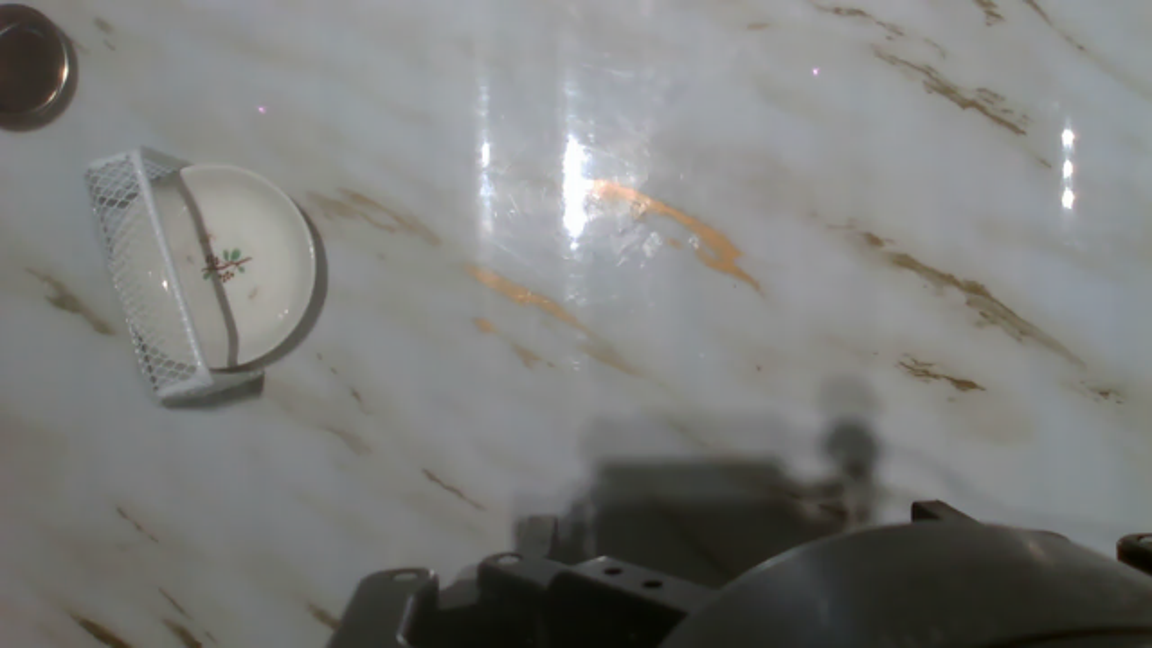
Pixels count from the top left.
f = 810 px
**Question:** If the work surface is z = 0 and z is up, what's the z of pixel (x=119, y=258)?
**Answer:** Approx. 1.4 inches

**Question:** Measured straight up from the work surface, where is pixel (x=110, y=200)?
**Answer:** Approx. 1.8 inches

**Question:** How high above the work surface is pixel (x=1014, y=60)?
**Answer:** Approx. 0.0 inches

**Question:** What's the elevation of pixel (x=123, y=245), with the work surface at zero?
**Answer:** Approx. 1.5 inches

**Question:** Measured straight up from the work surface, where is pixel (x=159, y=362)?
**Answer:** Approx. 1.8 inches

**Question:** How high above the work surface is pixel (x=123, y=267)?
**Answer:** Approx. 1.4 inches

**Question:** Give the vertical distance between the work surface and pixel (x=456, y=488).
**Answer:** Approx. 0.0 inches

